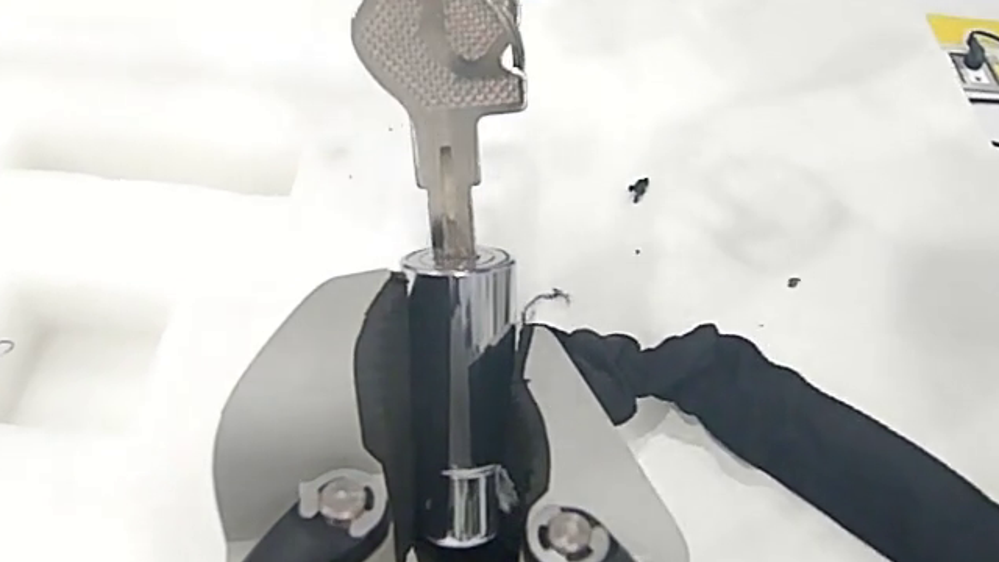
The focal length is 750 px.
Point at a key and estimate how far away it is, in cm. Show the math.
Location: (425, 53)
Opposite edges: (385, 90), (522, 73)
Span in pixels = √((522 - 385)² + (90 - 73)²) = 138 px
Actual span ≈ 2.0 cm
Depth = focal length · actual span / span in pixels = 750 · 2.0 / 138 = 10.9 cm
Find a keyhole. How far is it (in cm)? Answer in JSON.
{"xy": [451, 264], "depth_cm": 11.5}
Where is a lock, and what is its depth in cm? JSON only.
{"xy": [462, 444], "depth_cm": 11.9}
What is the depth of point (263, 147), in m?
0.270
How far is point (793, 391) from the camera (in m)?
0.246
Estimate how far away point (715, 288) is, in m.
0.294
